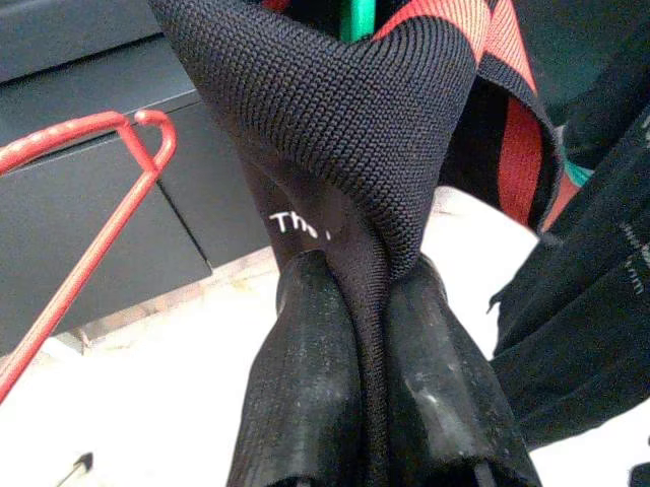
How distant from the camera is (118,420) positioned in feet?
2.776

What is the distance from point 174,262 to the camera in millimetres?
710

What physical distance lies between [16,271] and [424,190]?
0.683 metres

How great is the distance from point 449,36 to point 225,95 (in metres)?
0.035

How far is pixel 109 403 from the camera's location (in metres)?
0.871

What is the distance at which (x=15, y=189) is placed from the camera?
0.496 metres

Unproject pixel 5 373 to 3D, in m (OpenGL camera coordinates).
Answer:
(-0.158, -0.064, -0.201)

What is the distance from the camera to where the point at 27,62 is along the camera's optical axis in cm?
54.3

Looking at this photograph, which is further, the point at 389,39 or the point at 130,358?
the point at 130,358

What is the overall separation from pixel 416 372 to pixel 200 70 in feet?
0.184

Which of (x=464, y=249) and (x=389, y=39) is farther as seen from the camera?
(x=464, y=249)

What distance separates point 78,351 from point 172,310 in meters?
0.215

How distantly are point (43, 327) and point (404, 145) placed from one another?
0.748ft

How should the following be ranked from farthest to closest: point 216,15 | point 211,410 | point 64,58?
point 211,410 > point 64,58 > point 216,15

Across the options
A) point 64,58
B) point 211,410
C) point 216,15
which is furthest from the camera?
point 211,410

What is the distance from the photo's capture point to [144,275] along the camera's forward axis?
2.328 ft

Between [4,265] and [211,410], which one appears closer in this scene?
[4,265]

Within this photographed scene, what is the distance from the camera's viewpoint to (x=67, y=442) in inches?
32.67

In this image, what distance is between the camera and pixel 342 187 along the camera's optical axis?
6.4 centimetres

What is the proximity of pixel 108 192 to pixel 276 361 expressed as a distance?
0.568 meters

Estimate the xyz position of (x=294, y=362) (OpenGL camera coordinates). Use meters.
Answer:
(-0.005, -0.017, -0.059)

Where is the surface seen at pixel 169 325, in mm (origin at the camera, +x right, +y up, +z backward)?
(-371, -193, -961)

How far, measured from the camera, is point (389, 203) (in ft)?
0.208
